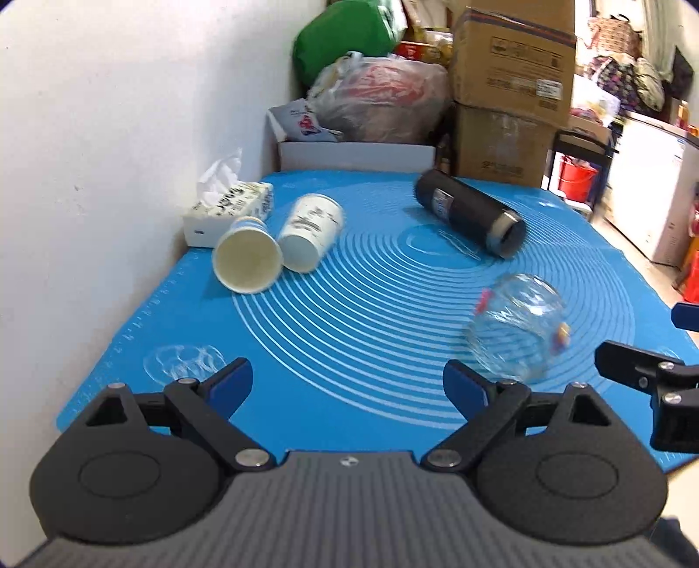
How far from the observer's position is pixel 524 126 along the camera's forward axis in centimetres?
62.6

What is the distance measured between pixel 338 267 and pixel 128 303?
247 mm

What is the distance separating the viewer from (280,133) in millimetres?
717

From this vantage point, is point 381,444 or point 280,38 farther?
point 280,38

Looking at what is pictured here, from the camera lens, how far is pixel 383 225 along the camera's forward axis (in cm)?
45.6

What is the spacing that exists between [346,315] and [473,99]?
55.0cm

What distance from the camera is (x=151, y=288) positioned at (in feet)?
1.14

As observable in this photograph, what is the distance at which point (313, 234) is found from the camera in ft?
1.09

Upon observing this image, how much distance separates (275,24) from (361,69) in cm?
24.6

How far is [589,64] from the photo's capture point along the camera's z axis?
4.939 ft

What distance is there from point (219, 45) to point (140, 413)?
55.9 cm

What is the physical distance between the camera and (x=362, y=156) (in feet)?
2.23

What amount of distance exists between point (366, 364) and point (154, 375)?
0.578ft

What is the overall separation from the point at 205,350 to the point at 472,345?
22.3 centimetres

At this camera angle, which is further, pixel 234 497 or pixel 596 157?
pixel 596 157

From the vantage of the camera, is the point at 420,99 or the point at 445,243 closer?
the point at 445,243

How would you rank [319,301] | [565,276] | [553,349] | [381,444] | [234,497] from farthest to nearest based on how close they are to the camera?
1. [565,276]
2. [319,301]
3. [553,349]
4. [381,444]
5. [234,497]

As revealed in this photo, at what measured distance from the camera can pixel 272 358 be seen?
25.2 cm

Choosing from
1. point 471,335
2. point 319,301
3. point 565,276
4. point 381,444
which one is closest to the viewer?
point 381,444

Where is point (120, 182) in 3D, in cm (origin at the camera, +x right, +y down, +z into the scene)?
(-24.8, -10.9, 27.4)

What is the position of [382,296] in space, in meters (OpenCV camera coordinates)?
(0.030, 0.012, 0.320)

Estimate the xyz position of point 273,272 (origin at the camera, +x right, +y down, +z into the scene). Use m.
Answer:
(-0.078, -0.011, 0.321)

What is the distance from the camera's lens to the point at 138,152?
0.959ft
